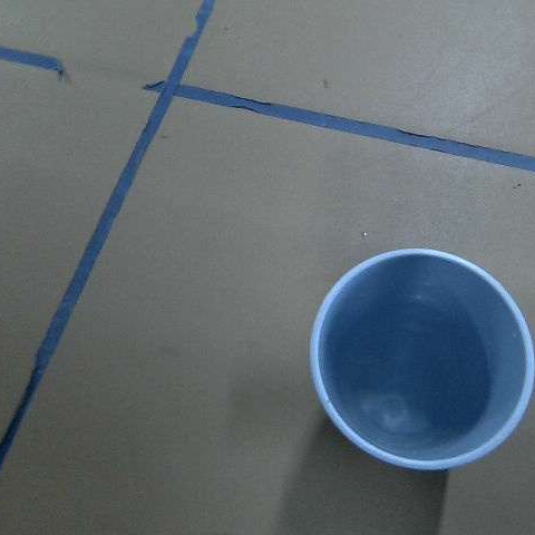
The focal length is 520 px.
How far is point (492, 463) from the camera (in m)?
0.26
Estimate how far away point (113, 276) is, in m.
0.31
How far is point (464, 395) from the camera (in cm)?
25.2
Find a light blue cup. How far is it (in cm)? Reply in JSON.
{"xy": [422, 361], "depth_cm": 27.1}
